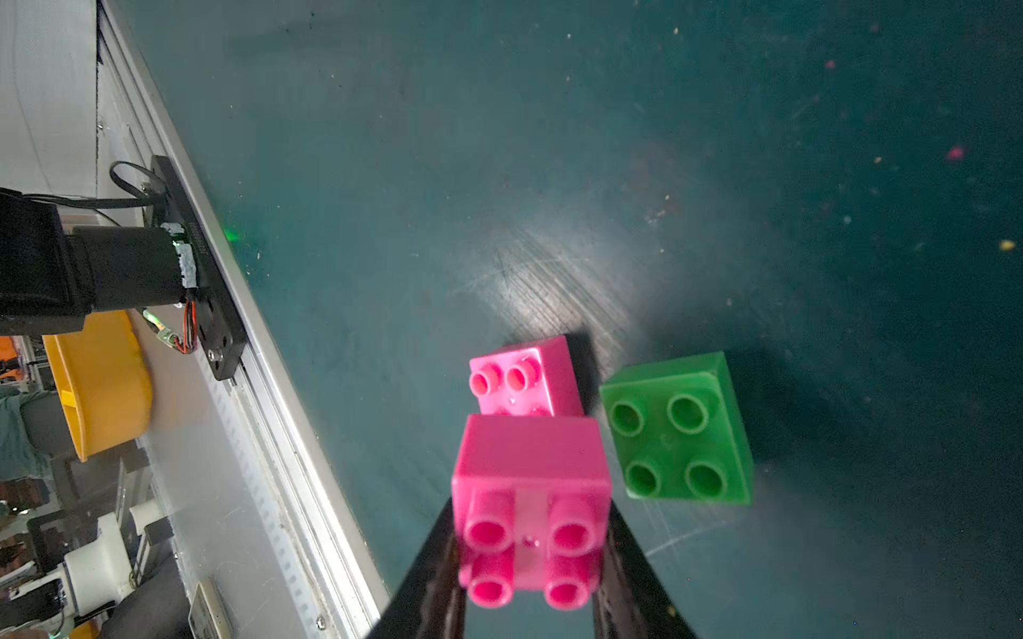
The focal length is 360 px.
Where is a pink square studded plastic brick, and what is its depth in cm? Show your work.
Position in the image: (524, 378)
Edges: (475, 396), (574, 375)
Size in pixels = √((574 - 475)² + (396 - 375)²) = 101 px
Actual size ≈ 3.5 cm
Depth = focal length × actual size / size in pixels = 360 × 3.5 / 101 = 12.5 cm
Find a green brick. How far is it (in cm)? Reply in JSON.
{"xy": [669, 402], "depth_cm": 9.2}
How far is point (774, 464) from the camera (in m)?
0.10
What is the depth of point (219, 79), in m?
0.26
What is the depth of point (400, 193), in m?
0.17
